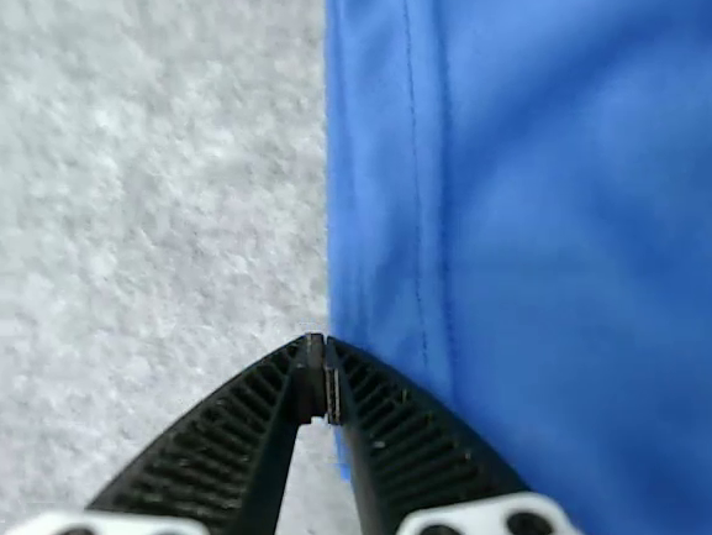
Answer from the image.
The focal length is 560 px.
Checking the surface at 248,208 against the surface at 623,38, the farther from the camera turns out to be the surface at 248,208.
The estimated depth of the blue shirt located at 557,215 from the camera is 11.4 cm.
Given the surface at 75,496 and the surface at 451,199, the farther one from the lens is the surface at 75,496.
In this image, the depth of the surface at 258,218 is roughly 12.8 cm.
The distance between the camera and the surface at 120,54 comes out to 12.8 cm.
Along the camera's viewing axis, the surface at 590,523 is 11.7 cm out.
